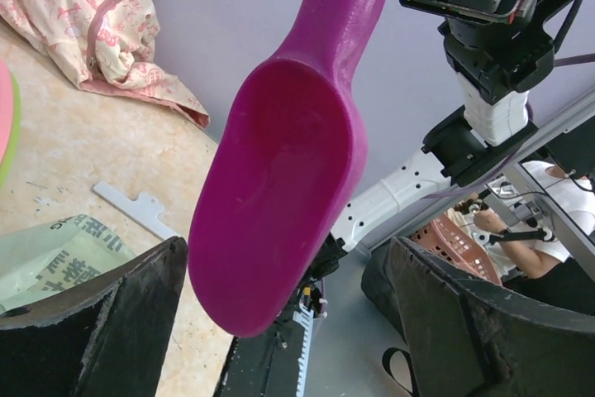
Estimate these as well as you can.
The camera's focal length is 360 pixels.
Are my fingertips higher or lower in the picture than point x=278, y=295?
higher
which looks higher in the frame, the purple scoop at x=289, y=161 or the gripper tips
the purple scoop at x=289, y=161
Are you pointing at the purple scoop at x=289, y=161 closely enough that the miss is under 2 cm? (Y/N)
N
